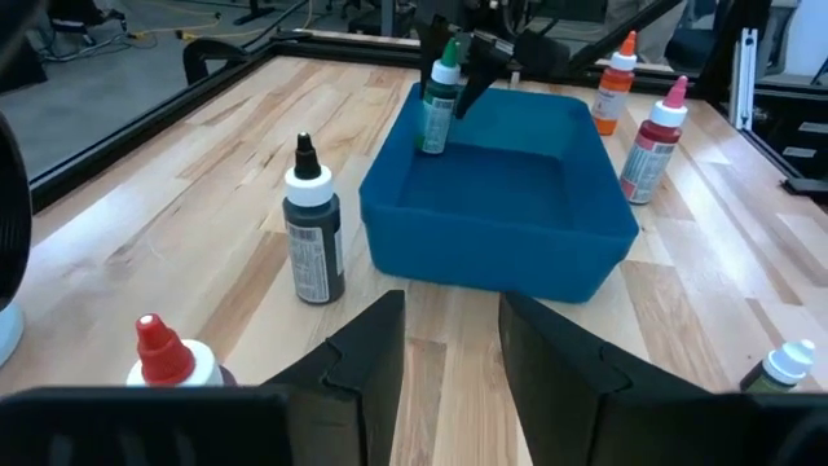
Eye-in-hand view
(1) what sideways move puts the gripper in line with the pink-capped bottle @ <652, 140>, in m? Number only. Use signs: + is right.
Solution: +0.203
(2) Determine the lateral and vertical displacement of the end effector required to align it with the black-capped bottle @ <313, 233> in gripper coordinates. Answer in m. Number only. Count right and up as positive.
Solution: (-0.073, -0.030)
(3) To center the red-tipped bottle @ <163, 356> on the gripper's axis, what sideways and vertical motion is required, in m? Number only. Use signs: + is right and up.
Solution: (-0.089, -0.024)
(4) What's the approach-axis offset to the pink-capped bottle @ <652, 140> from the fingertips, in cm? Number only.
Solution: 28.8
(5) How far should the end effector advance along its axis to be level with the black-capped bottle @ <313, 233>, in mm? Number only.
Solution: 144
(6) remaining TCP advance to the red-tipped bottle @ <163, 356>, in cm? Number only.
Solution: 1.2
